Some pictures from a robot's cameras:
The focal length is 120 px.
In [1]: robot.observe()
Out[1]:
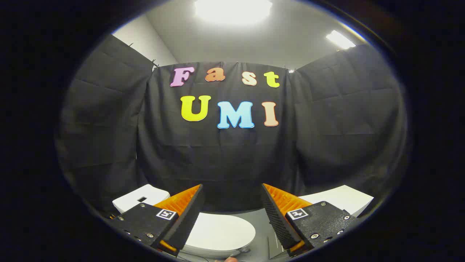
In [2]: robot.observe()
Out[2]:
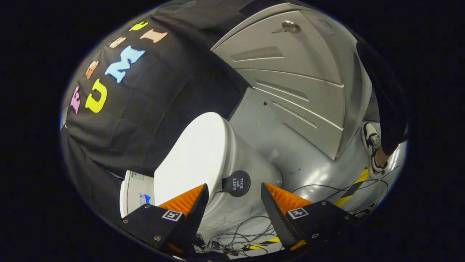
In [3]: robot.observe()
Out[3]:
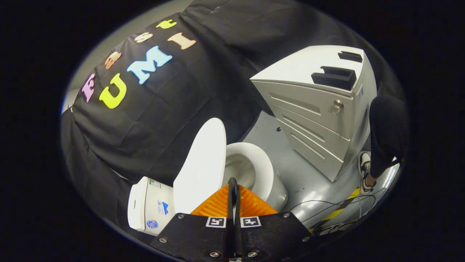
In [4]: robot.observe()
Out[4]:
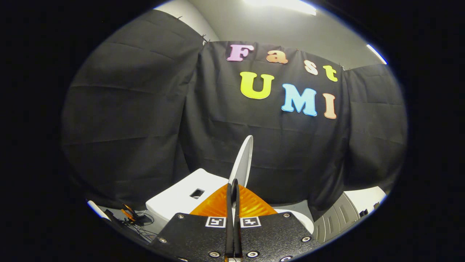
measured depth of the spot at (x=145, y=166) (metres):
0.67
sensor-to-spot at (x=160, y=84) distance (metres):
0.75
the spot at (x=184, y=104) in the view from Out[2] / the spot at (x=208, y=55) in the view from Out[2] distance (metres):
0.52
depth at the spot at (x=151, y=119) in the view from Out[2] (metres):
0.76
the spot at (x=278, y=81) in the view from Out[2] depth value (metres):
0.23
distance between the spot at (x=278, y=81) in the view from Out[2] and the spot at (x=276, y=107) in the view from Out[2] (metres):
0.20
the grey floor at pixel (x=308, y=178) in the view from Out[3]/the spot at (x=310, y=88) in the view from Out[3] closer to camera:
spot at (x=310, y=88) in the view from Out[3]
